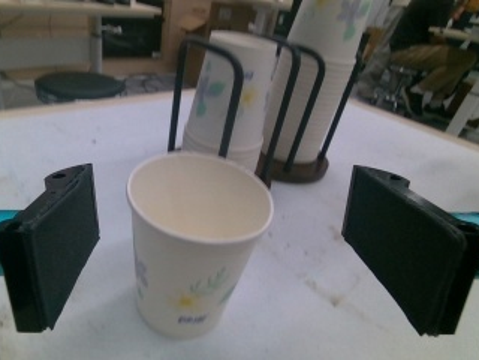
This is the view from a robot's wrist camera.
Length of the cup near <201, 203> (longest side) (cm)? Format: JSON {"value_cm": 9.5}
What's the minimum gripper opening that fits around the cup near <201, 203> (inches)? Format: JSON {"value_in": 2.2}
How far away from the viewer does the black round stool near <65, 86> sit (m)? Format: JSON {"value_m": 1.103}
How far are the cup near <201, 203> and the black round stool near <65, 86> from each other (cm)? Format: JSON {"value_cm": 106.5}
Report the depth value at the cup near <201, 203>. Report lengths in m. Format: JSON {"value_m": 0.191}
